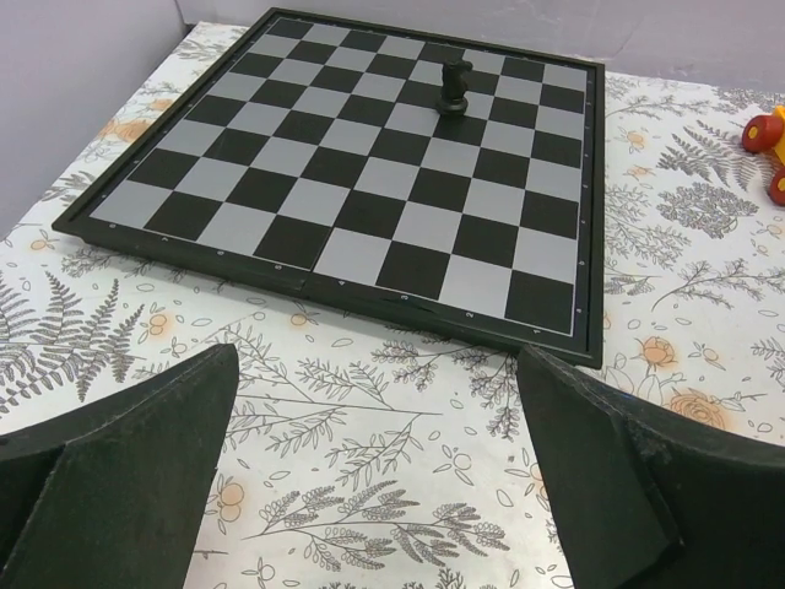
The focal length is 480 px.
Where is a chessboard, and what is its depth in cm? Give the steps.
Location: (307, 172)
Opposite edges: (150, 129), (602, 216)
Apparent span = √((602 − 150)² + (216 − 129)²) = 460 px
Real span ≈ 31.3 cm
Distance from the camera = focal length × real span / apparent span = 480 × 31.3 / 460 = 32.7 cm
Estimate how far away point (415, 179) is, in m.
0.316
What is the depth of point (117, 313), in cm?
27.1
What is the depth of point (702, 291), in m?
0.295
